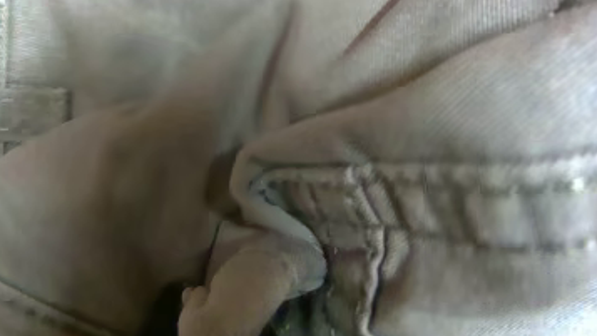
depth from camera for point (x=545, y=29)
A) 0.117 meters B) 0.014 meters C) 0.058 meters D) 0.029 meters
A
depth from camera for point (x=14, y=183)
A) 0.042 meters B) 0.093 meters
B
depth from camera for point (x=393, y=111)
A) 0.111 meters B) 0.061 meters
A
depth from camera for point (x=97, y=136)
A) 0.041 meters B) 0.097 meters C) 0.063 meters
B
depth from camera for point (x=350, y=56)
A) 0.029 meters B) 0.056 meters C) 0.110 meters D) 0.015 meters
C
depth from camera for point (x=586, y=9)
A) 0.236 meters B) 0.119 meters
B
